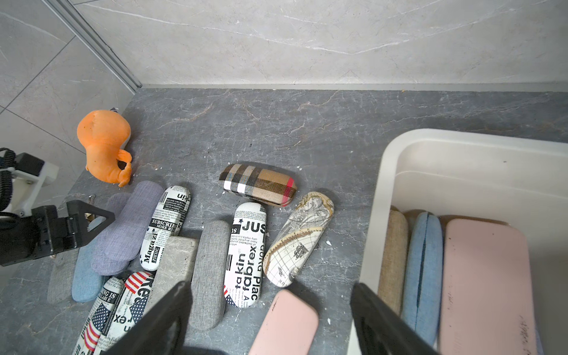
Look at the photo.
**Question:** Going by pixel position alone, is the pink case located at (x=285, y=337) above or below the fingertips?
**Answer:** below

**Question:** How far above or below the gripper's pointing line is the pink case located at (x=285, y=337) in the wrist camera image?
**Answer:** down 0.212 metres

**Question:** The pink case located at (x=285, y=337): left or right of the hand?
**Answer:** right

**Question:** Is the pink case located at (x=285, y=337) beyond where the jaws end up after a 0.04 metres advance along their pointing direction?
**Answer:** yes

